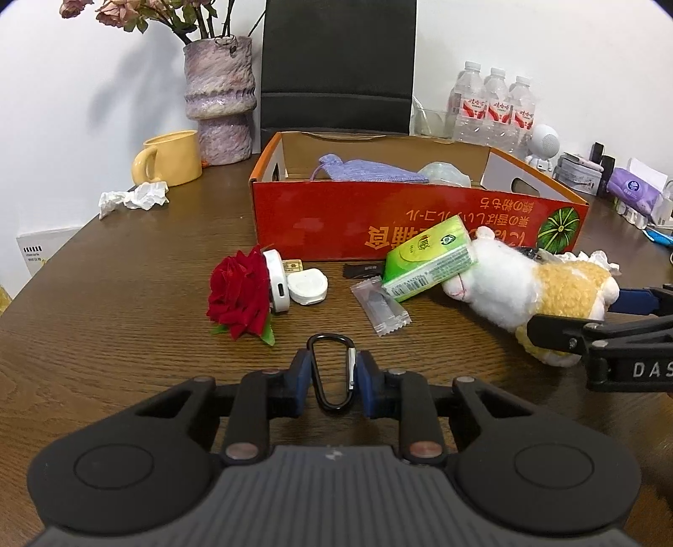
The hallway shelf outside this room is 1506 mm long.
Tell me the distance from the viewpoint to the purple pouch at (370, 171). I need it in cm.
30.2 cm
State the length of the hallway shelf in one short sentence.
The hallway shelf is 1506 mm long.
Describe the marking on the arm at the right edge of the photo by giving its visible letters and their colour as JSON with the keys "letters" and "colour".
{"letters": "DAS", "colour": "white"}
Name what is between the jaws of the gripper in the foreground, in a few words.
A black carabiner
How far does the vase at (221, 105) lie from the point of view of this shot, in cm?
44.4 cm
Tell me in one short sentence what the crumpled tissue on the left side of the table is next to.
The crumpled tissue is next to the yellow mug.
